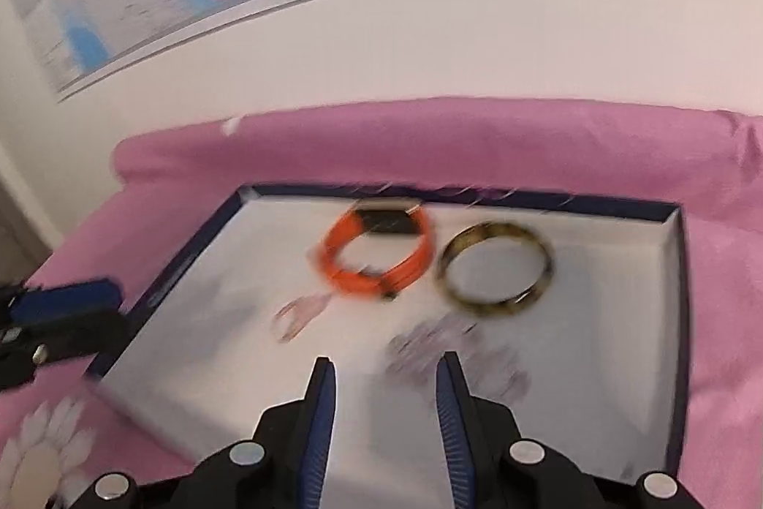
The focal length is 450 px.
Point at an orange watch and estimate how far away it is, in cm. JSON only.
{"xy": [374, 217], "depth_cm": 27.1}
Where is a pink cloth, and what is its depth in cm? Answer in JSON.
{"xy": [760, 187], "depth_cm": 20.5}
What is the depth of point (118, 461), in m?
0.21
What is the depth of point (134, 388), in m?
0.25
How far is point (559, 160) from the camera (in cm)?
27.5
